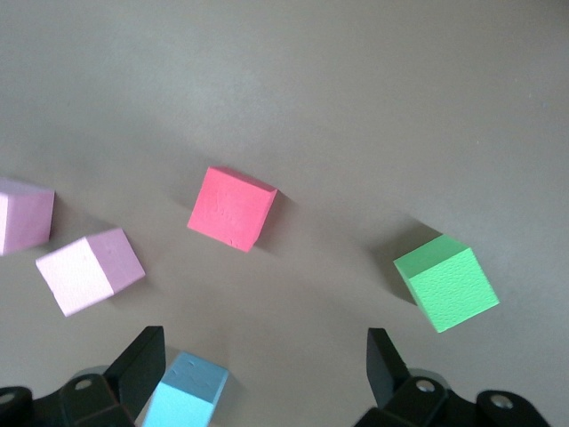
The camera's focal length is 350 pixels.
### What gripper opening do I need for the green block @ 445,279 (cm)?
6.3 cm

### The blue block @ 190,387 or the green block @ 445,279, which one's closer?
the green block

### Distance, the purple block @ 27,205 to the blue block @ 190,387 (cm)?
25.2 cm

